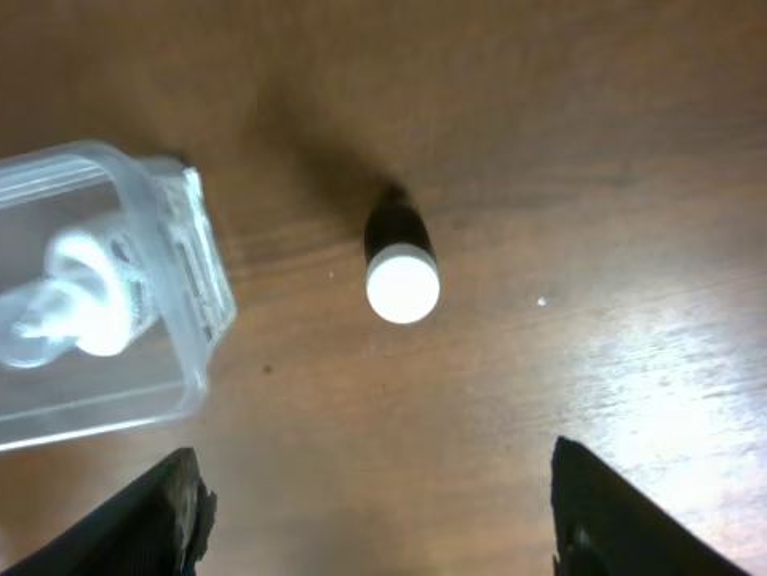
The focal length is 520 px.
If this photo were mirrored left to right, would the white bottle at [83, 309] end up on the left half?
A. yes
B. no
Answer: B
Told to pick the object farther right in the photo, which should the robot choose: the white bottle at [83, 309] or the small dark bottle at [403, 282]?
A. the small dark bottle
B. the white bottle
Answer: A
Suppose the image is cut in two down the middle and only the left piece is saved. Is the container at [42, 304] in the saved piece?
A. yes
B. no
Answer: A
